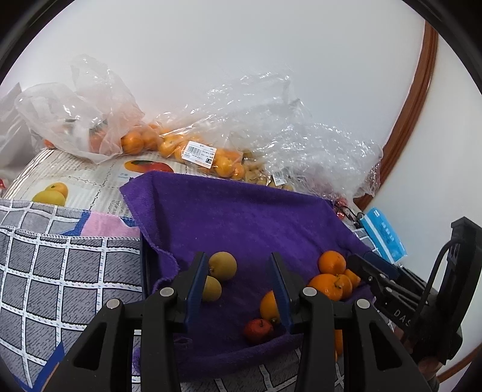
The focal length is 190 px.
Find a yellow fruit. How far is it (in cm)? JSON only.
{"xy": [223, 266], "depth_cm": 16.1}
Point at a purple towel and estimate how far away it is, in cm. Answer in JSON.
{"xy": [183, 214], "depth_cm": 21.3}
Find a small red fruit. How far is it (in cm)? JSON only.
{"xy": [258, 331], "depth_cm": 12.4}
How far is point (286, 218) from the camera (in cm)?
30.0
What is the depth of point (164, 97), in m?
0.304
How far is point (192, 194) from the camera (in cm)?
22.7
